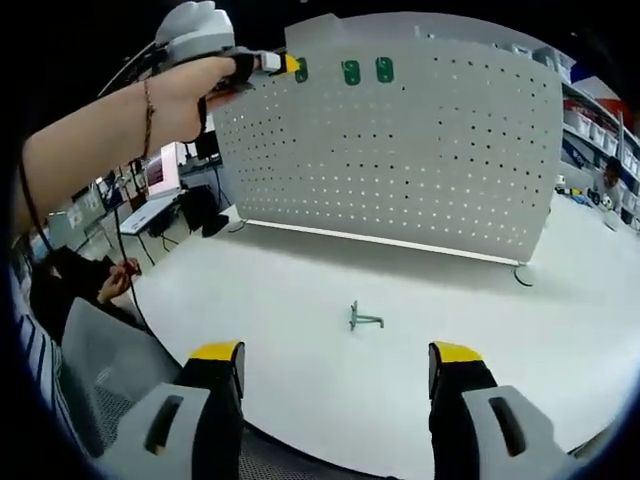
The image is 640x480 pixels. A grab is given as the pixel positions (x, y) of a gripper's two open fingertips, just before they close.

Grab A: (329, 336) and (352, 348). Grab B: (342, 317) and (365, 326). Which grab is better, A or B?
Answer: B

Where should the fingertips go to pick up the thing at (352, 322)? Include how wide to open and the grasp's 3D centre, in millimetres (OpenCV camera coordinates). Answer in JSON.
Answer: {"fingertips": [[341, 316], [364, 318]], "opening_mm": 32, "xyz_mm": [28, 96, 272]}

